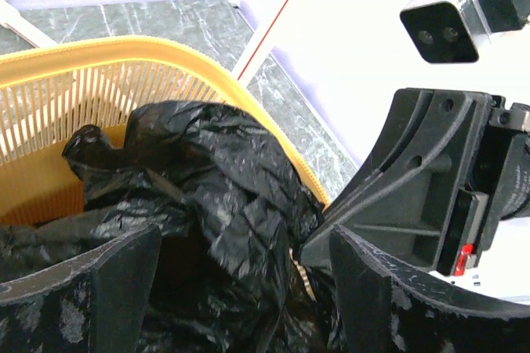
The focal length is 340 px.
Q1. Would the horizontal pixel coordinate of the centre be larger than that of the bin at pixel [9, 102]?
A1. yes

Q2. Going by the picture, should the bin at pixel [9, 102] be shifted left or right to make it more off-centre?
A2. left

